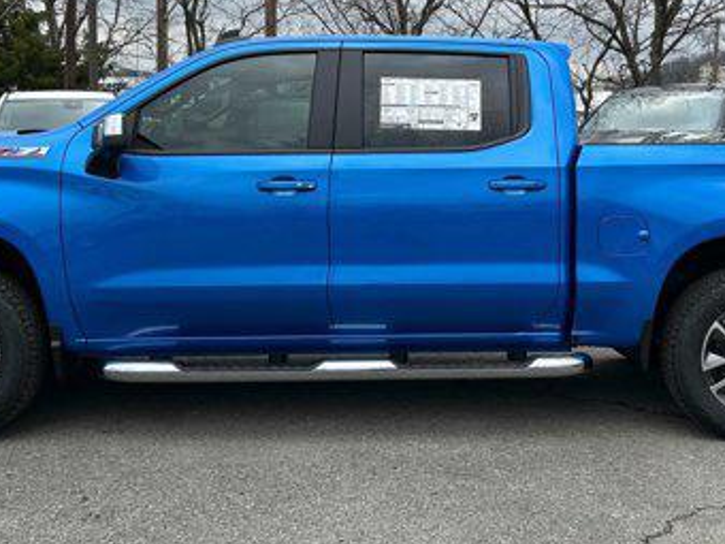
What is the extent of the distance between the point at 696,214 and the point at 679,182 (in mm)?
165

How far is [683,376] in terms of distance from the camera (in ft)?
15.6

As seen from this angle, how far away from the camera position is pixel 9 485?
14.3 feet

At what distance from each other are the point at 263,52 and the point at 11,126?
8.05 metres

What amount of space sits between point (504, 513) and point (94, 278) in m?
2.09

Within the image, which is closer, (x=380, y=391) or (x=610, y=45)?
(x=380, y=391)

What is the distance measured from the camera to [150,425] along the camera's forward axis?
17.0ft

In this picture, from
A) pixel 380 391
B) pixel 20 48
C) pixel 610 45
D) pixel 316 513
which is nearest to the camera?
pixel 316 513

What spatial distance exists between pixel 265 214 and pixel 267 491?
1.22 m

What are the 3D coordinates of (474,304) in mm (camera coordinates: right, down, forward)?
(514, 145, 4764)

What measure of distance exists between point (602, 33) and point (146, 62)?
32.4m

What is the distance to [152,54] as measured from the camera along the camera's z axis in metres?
46.0

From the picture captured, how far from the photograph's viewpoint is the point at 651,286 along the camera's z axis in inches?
186

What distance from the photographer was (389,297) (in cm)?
476

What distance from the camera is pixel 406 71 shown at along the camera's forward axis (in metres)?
4.88

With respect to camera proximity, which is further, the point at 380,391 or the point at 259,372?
the point at 380,391

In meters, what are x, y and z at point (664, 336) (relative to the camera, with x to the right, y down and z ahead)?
(1.41, 0.30, 4.83)

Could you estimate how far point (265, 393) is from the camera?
5708 millimetres

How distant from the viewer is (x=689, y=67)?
21.0 meters

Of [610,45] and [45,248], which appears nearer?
[45,248]

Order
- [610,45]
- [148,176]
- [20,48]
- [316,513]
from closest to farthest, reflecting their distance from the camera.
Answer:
[316,513] → [148,176] → [610,45] → [20,48]

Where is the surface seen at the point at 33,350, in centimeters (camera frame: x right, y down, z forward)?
(-147, 35, 480)

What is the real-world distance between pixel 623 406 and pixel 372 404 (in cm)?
132
